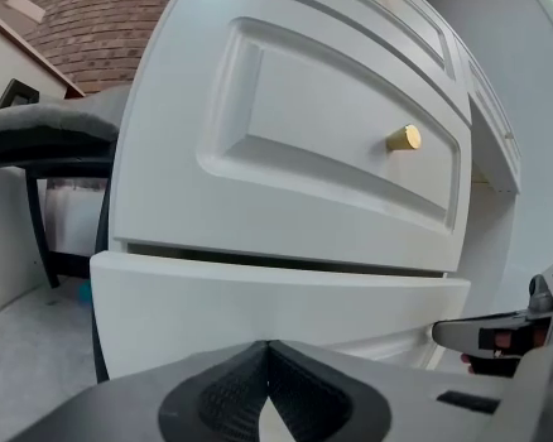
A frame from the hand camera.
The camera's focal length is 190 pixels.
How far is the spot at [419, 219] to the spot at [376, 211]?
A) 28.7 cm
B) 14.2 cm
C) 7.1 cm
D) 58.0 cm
C
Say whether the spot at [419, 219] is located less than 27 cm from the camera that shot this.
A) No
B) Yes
B
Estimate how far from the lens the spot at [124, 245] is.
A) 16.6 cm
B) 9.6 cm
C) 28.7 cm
B
